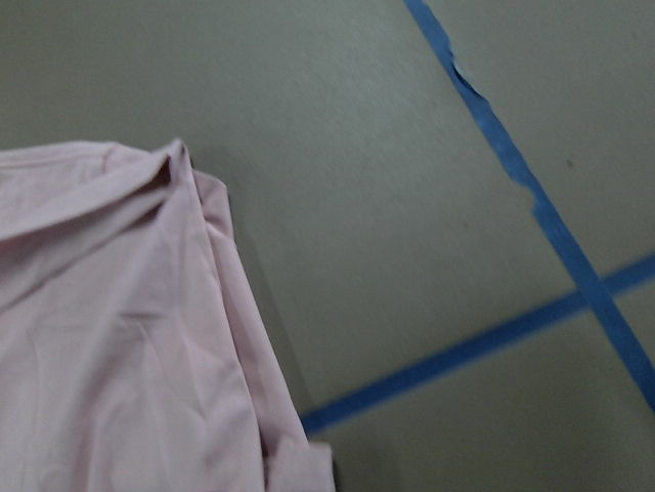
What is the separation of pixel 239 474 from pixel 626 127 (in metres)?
0.233

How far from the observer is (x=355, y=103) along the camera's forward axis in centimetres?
24.6

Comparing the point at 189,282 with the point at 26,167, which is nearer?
the point at 189,282

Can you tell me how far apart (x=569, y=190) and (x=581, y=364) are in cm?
7.7

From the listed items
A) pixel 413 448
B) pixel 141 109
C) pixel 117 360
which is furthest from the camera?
pixel 141 109

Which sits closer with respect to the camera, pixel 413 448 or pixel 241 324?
pixel 413 448

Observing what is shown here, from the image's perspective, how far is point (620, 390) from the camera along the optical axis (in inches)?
7.64

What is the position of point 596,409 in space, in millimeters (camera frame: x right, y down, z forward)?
(110, 68, 194)

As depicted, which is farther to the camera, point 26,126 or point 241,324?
point 26,126

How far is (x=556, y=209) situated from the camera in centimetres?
21.5

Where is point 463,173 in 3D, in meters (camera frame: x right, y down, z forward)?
(0.064, -0.034, 0.227)

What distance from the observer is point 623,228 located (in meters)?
0.208

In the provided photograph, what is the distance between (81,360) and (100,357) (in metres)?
0.011

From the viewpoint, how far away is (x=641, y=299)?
0.200 m

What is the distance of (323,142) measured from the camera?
0.244 metres

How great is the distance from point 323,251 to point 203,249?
60 millimetres

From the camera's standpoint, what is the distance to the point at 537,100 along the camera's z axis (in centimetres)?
22.9

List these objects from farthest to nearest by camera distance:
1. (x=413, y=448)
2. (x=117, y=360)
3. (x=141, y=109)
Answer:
(x=141, y=109)
(x=117, y=360)
(x=413, y=448)

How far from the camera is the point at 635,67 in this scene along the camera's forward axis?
22.3 cm

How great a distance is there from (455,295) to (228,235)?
114 mm

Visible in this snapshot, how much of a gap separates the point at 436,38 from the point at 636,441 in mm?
206

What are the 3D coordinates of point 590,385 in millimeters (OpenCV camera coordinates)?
(109, 59, 196)

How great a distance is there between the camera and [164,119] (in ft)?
0.865
